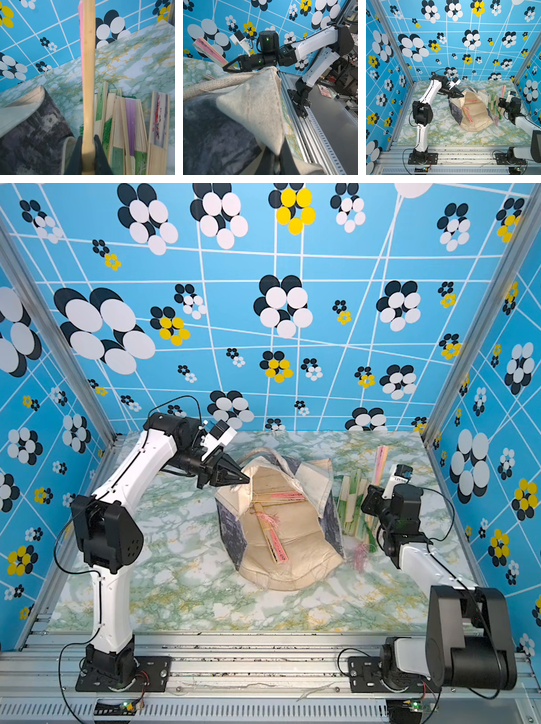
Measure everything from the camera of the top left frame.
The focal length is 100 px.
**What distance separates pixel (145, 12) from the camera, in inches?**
14.8 in

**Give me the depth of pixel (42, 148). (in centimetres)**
17.3 cm

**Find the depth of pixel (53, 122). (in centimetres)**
19.9 cm

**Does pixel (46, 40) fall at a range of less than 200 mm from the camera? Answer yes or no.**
No

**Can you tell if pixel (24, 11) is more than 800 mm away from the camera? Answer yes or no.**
No

